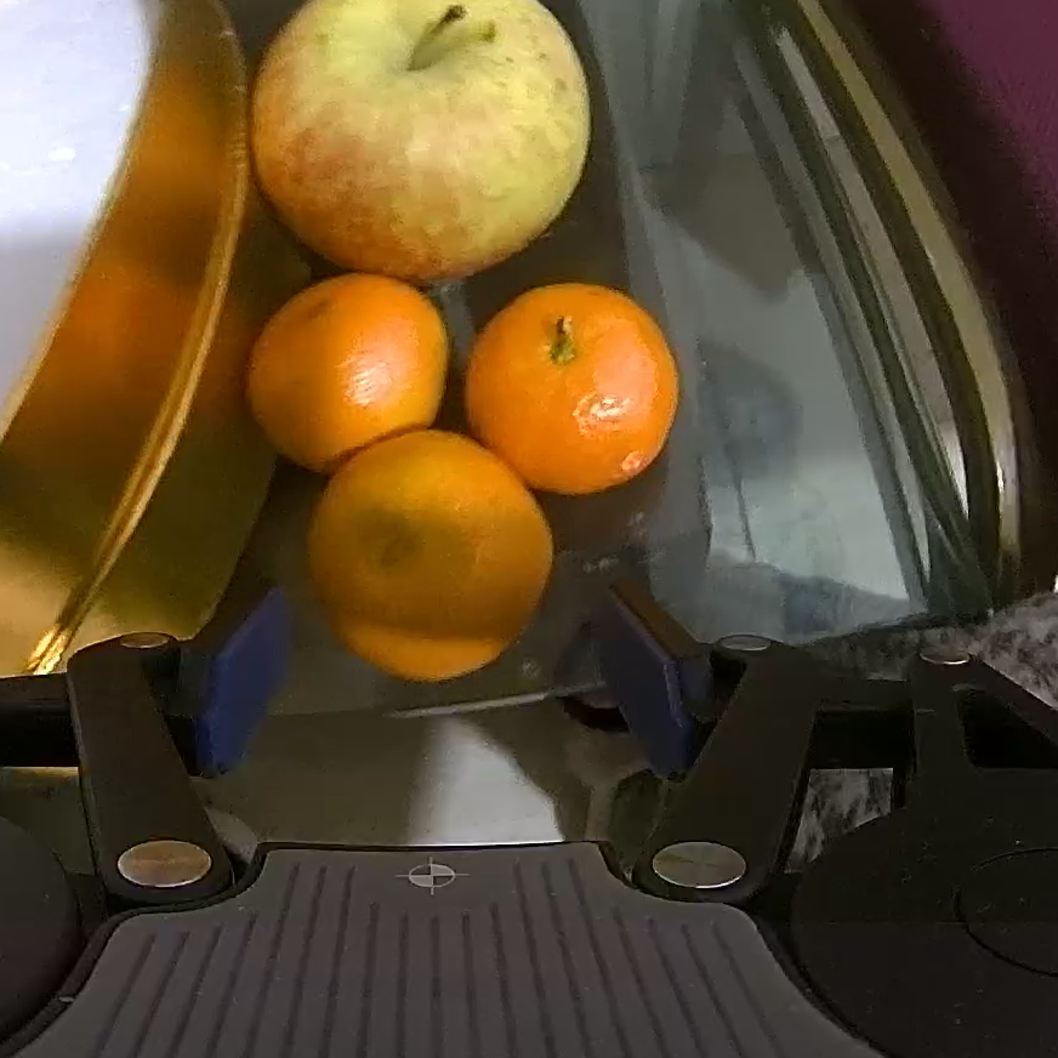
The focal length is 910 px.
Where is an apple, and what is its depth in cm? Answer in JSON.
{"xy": [419, 98], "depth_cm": 17.8}
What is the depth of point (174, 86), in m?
0.177
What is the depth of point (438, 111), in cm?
17.9
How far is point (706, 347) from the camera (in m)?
0.254
